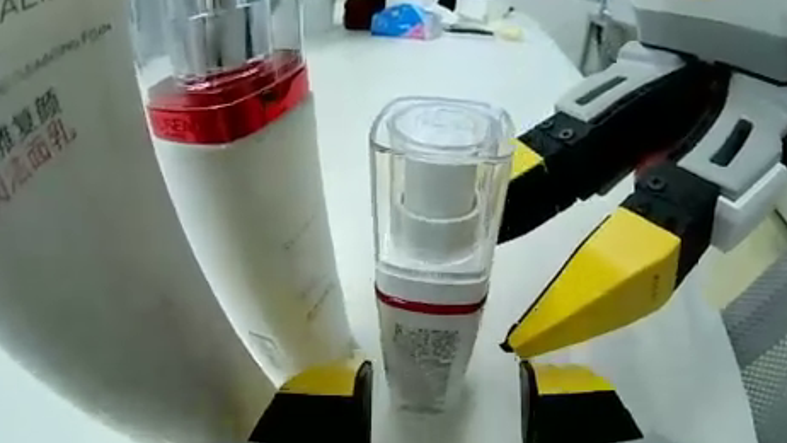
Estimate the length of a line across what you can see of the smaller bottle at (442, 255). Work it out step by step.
Real size ~ 2.6 cm
Edge pixels: (375, 247), (492, 261)
Apparent size = sqrt((492 - 375)**2 + (261 - 247)**2) = 118 px
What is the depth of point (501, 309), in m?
0.182
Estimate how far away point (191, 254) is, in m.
0.064
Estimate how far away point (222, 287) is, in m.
0.095
